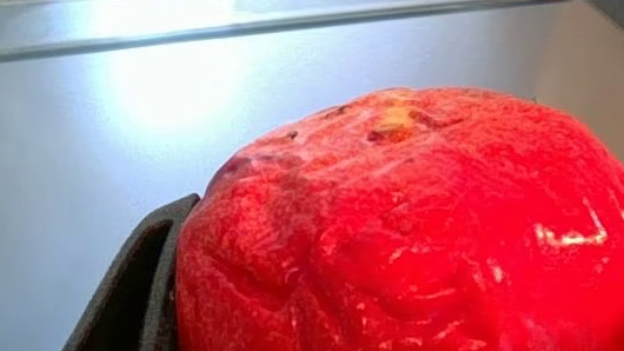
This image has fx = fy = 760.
Q: Give me the depth of the spot at (x=45, y=218). Measure in cm. Reply in plain English.
A: The spot at (x=45, y=218) sits about 59.9 cm away.
Q: From the camera, how far is the spot at (x=158, y=137)? Measure in cm. Reply in plain English.
A: 58.9 cm, roughly.
Q: What's the distance from my viewpoint to the spot at (x=0, y=124)? Measure in cm. Reply in plain English.
A: It's about 53.7 cm away.
